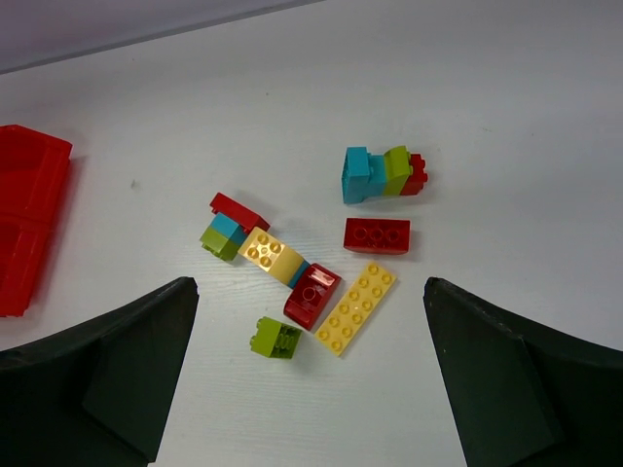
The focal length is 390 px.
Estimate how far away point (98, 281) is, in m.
0.47
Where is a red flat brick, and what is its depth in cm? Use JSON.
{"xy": [377, 235], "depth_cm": 38.1}
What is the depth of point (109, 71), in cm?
59.7
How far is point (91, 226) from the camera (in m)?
0.50
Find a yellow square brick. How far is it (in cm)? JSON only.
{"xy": [266, 251], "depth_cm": 36.0}
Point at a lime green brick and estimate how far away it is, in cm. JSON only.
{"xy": [275, 338], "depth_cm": 32.8}
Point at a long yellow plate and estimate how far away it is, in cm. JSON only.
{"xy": [356, 307], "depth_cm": 36.8}
